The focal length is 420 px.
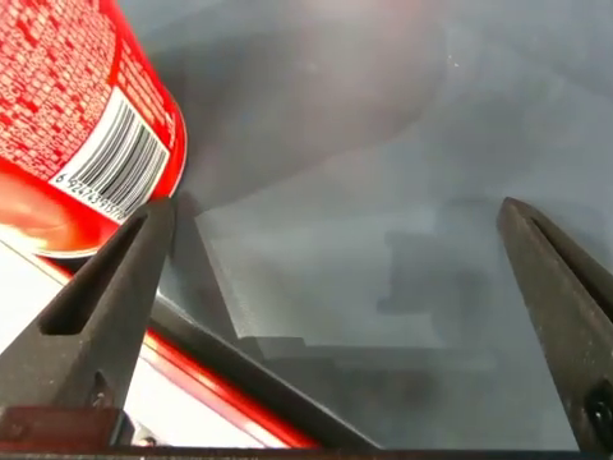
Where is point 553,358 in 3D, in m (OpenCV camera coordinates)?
(0.054, 0.028, 0.092)

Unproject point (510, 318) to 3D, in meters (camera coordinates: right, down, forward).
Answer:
(0.058, 0.025, 0.121)

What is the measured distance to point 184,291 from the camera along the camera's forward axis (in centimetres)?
12.2

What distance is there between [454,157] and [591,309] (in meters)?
0.066

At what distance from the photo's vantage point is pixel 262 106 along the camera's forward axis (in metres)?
0.139

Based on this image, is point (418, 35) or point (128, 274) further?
point (418, 35)

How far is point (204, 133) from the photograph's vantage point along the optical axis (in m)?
0.137

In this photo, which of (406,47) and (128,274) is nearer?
(128,274)

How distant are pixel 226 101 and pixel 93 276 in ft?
0.249

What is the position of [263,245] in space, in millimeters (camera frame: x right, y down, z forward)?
(-13, 5, 126)

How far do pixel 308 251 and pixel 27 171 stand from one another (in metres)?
0.073

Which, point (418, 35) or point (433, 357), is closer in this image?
point (433, 357)

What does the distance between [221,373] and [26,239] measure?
2.49 inches

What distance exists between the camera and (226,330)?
0.119m

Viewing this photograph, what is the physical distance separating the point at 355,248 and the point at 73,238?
8.0cm

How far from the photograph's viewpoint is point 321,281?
0.123 metres

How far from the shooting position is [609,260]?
126 mm

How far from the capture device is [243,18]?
5.87 inches

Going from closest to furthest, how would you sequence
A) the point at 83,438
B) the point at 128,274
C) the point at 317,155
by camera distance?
1. the point at 83,438
2. the point at 128,274
3. the point at 317,155

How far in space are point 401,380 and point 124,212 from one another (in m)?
0.089

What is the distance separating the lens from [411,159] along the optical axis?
0.134 m

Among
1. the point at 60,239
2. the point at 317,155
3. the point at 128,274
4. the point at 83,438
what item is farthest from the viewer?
the point at 317,155

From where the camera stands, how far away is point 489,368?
11.7cm
